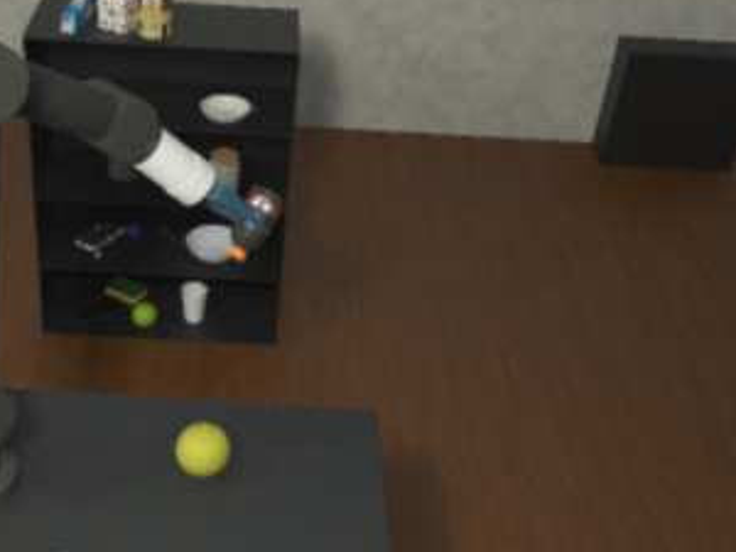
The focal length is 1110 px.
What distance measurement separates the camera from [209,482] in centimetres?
162.1

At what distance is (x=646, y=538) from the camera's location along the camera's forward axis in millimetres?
2764

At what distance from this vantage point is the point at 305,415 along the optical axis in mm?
1767

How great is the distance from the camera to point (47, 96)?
1.346 metres

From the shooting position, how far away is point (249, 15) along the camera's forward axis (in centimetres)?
286.0

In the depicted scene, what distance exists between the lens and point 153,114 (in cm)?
158.2
